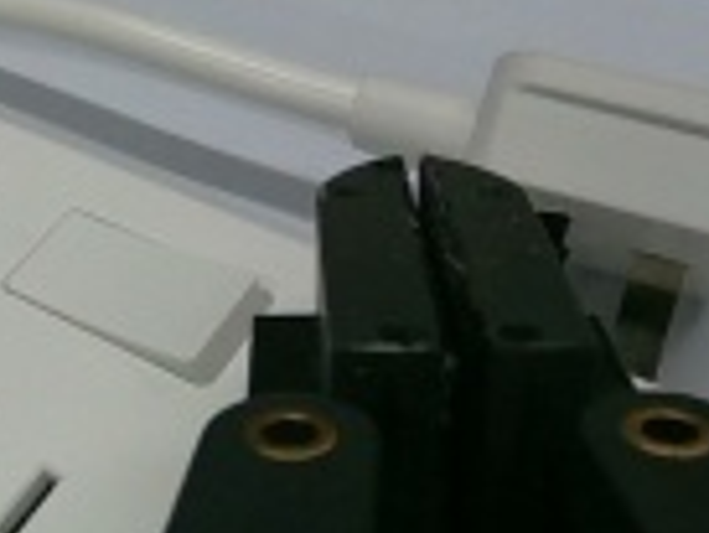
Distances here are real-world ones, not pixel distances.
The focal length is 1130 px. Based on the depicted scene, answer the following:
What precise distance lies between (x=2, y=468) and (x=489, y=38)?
0.372 ft

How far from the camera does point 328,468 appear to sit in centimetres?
6.8

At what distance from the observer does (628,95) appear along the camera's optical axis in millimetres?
129

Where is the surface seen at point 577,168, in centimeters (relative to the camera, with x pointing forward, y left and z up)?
(12.8, -2.5, 1.1)

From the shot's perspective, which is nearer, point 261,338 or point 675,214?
point 261,338

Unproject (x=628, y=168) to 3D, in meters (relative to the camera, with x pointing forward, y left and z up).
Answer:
(0.127, -0.031, 0.011)

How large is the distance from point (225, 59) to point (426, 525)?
0.092 m

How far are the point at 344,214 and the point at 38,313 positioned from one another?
4.7 centimetres

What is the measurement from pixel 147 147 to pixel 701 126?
0.089 meters

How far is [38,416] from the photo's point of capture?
11.8cm

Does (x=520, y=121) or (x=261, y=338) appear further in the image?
(x=520, y=121)

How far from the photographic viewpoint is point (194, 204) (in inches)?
5.37

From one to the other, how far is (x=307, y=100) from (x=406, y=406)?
0.265ft

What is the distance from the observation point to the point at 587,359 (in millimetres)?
76

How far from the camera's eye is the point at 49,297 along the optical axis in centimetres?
12.8

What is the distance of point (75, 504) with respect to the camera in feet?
0.366

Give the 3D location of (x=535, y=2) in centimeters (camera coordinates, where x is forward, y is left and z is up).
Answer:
(19.7, -3.2, 4.7)

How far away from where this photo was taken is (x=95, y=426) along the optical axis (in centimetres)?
11.7

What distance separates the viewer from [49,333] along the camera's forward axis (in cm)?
12.4

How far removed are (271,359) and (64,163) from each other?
6.6 cm
